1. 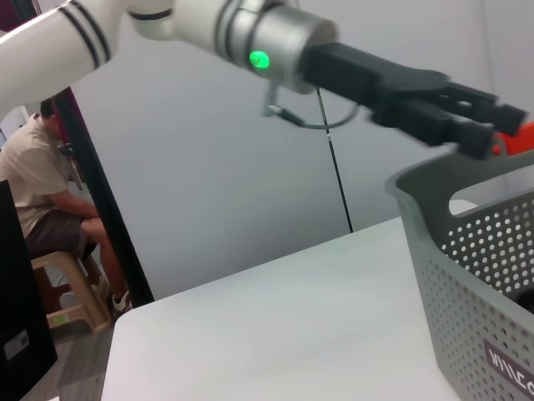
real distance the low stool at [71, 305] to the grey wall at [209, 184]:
171.3cm
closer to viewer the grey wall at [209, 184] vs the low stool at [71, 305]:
the grey wall
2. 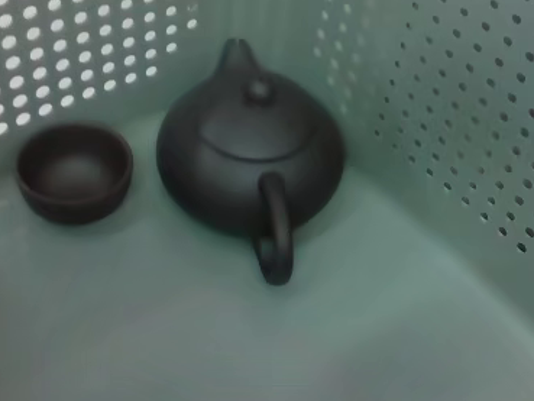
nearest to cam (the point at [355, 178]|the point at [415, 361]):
the point at [415, 361]
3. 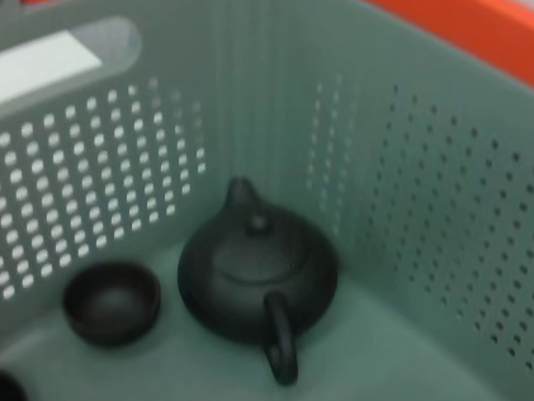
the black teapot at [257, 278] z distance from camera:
36.9cm
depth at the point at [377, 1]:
31.6cm
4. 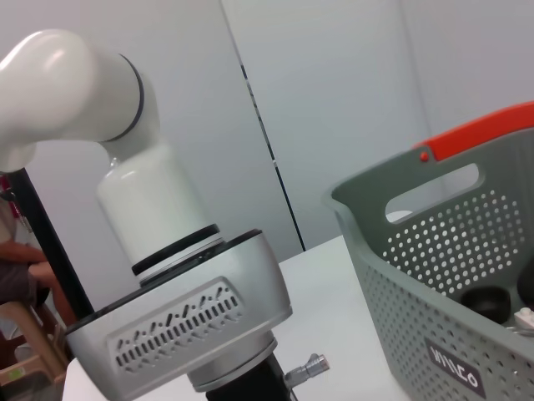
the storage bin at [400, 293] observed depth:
35.4cm
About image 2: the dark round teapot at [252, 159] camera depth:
35.8cm
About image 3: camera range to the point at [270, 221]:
38.3cm
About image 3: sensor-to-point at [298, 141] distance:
39.2cm
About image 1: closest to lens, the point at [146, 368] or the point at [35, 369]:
the point at [146, 368]
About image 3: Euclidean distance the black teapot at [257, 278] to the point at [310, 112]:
8.5cm
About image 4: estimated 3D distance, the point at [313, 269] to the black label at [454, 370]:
42.9cm
